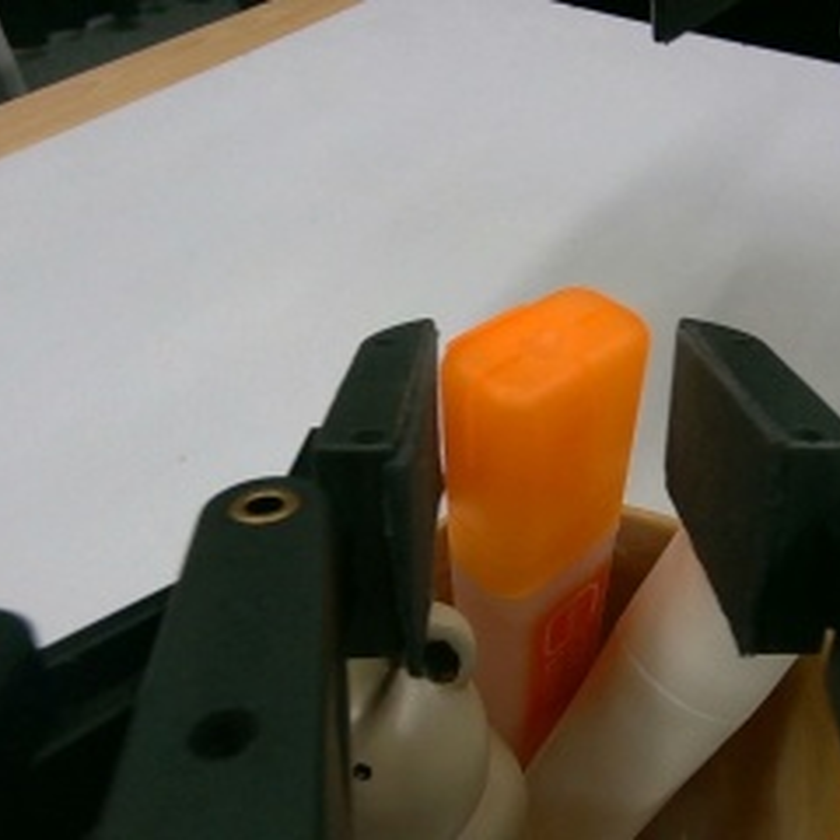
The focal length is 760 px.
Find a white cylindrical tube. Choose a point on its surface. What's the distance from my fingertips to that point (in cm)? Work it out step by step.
Where the fingertips would meet: at (537, 387), depth ≈ 10.8 cm
White cylindrical tube: at (670, 691), depth ≈ 10.8 cm
Forward = object depth − fingertip depth = 10.8 − 10.8 = 0.0 cm
Right of the fingertips ≈ 1.9 cm
Down from the fingertips ≈ 4.3 cm
Straight-line distance = √(forward² + right² + down²) = √(0.0² + 1.9² + 4.3²) = 4.7 cm
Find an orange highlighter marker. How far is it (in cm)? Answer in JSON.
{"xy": [544, 369], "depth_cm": 7.9}
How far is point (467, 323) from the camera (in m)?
0.287
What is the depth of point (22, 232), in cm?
31.7
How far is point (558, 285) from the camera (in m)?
0.305
